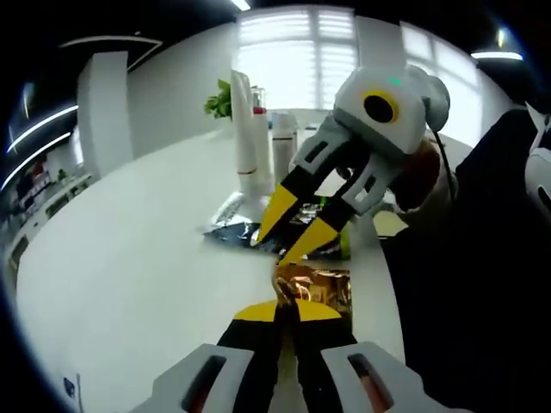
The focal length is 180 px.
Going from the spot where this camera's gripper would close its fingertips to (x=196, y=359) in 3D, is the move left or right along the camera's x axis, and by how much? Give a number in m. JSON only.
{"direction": "left", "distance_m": 0.028}

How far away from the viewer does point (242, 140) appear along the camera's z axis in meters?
0.24

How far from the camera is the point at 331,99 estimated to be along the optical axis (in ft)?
6.38

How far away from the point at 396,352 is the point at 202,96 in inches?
117.74

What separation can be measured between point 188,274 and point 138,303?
0.06m

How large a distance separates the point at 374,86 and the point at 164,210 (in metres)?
0.30

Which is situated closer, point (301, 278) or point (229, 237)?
point (301, 278)

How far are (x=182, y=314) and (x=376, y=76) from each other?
0.22 m

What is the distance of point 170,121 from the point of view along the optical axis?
2.26 m

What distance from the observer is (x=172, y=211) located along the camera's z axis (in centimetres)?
24.2

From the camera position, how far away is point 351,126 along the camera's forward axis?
0.13 metres

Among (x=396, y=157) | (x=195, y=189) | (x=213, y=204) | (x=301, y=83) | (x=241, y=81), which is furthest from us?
(x=301, y=83)

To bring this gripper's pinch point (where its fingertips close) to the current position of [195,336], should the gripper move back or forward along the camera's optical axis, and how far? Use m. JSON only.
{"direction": "back", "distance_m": 0.029}

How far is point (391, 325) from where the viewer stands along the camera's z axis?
0.316 feet

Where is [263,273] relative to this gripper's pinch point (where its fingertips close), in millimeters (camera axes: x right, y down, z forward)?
(-15, -4, 23)

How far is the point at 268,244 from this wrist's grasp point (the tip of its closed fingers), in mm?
57

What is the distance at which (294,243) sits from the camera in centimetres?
13.5

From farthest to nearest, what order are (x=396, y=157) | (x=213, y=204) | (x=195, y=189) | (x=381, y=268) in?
(x=195, y=189) → (x=213, y=204) → (x=381, y=268) → (x=396, y=157)

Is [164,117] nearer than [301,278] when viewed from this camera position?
No

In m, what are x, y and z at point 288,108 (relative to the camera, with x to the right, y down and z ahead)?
(0.066, -1.425, 2.090)

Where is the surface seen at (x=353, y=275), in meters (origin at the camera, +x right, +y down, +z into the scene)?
(0.058, 0.049, 0.140)

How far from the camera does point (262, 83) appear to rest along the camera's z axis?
1936mm

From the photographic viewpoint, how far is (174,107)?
2127 mm

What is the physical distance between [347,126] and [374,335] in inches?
6.39

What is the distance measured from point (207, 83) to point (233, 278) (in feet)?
9.43

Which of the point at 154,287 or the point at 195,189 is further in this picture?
the point at 195,189

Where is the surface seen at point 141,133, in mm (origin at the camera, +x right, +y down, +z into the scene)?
(-2609, -1536, 2318)
